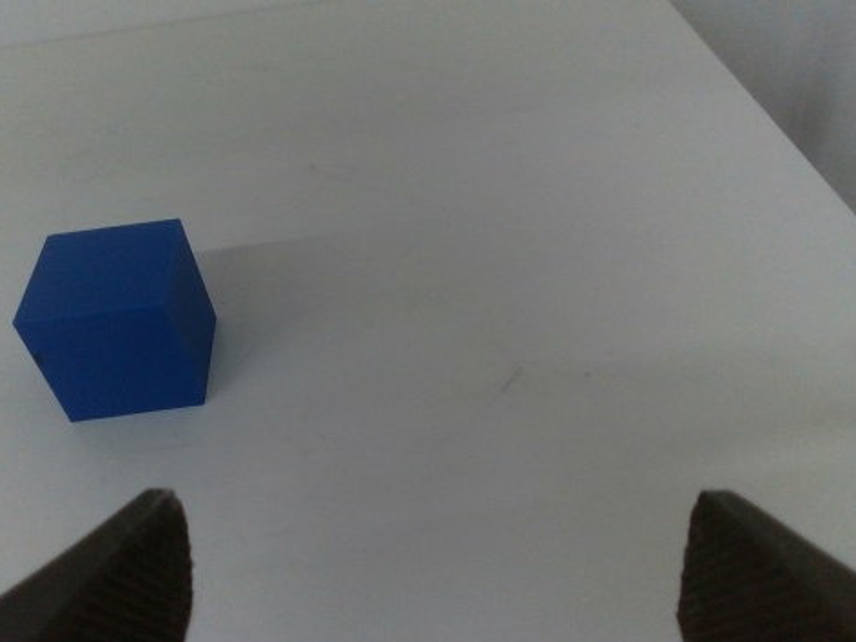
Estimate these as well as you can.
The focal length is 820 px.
How much distance separates the camera from the blue cube seen at 118,321 (cm)? Roughly is fine. Answer in JSON. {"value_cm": 28}
Find the true width of the blue cube seen at 118,321. (Unit: cm) Roughly is fine. Answer in JSON. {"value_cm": 8}
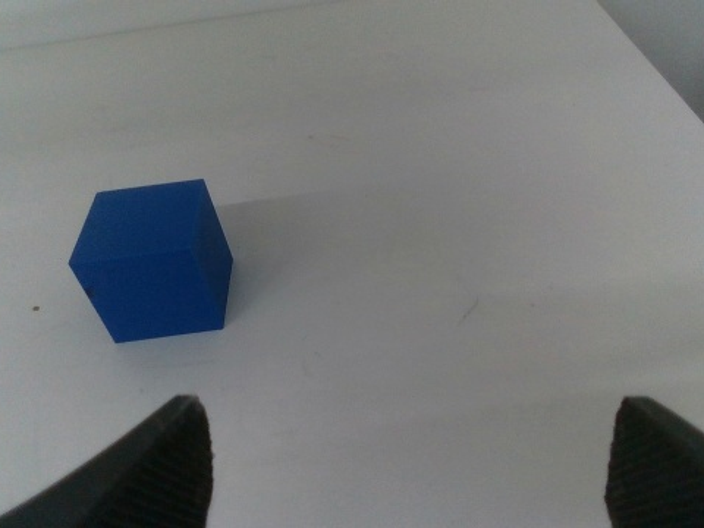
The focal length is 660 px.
How much distance separates the camera from the blue cube seen at 151,260 (cm)? Roughly is fine. Answer in JSON. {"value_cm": 28}
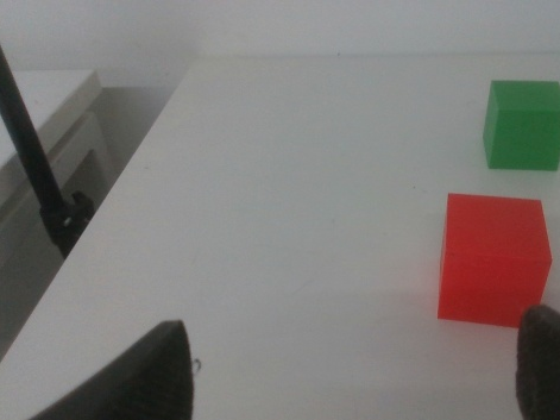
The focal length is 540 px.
How much distance separates the camera from the red cube seen at 495,261 (cm)? Roughly is fine. Answer in JSON. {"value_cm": 27}
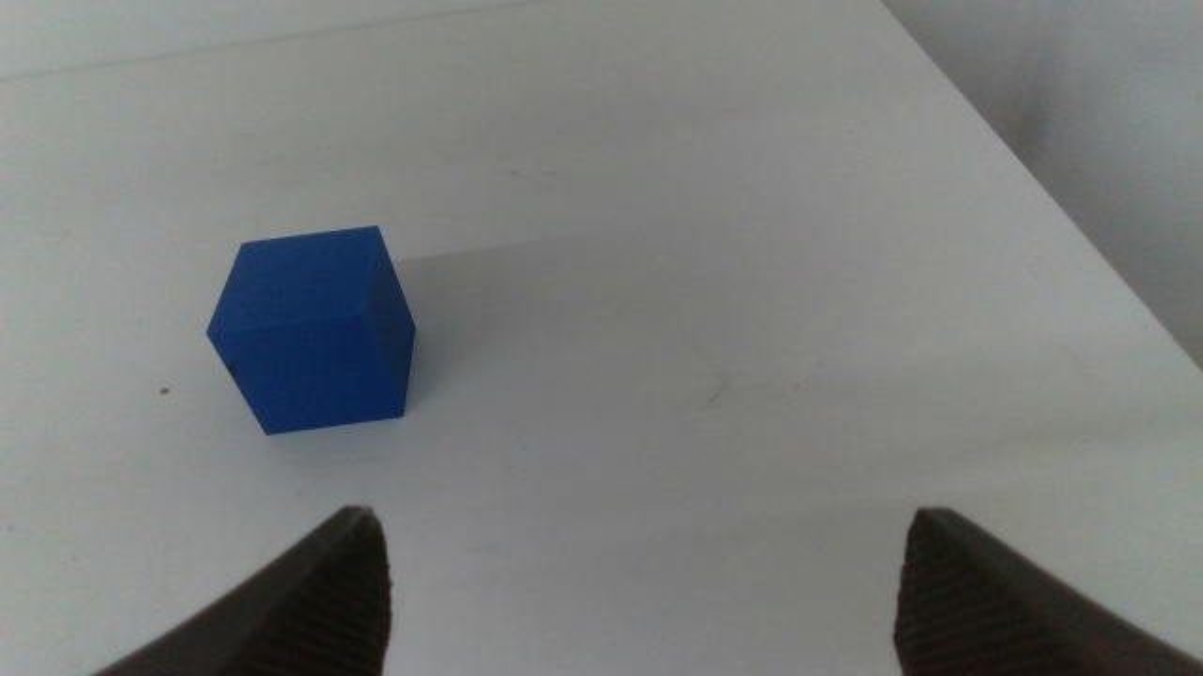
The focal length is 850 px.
How much distance separates the camera from the blue cube seen at 314,327 (cm)? Roughly is fine. Answer in JSON. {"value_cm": 28}
